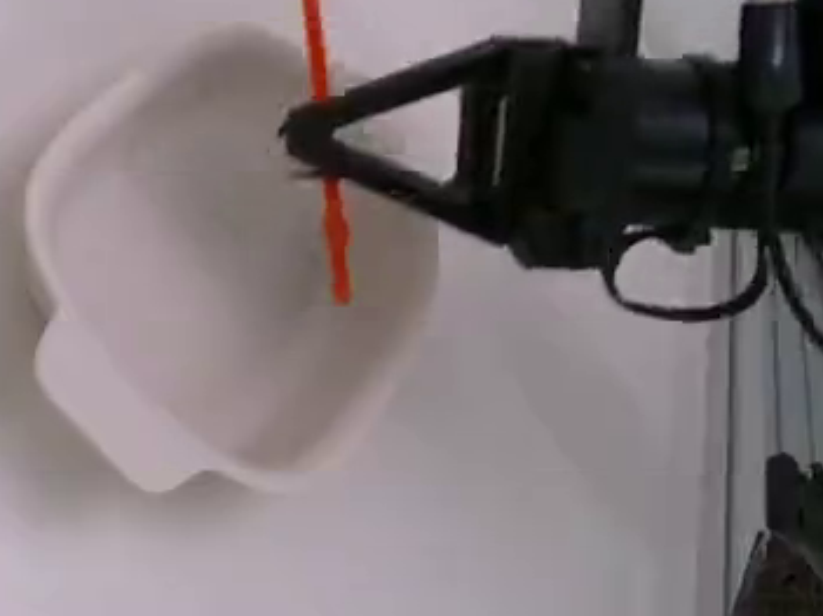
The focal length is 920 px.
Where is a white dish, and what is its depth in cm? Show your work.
Pixel: (200, 350)
Endpoints: (85, 108), (347, 448)
Apparent span = √((347 − 85)² + (448 − 108)²) = 429 px
Real span ≈ 14.6 cm
Distance from the camera = focal length × real span / apparent span = 920 × 14.6 / 429 = 31.3 cm
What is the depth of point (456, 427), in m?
0.42
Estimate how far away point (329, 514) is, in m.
0.35
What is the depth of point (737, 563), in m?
0.51
